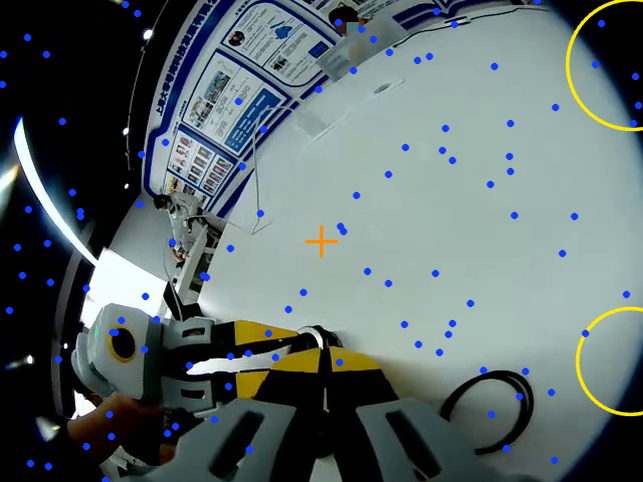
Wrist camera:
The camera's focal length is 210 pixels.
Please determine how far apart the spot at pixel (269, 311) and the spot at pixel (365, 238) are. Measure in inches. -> 5.4 in
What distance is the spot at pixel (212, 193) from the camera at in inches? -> 122.7 in
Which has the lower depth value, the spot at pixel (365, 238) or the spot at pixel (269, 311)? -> The spot at pixel (365, 238)
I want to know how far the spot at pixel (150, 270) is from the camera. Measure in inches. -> 118.9 in
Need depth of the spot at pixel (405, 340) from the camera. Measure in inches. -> 4.2 in
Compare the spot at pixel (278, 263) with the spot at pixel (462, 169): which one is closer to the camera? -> The spot at pixel (462, 169)
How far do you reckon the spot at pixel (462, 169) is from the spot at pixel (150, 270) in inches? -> 178.5 in
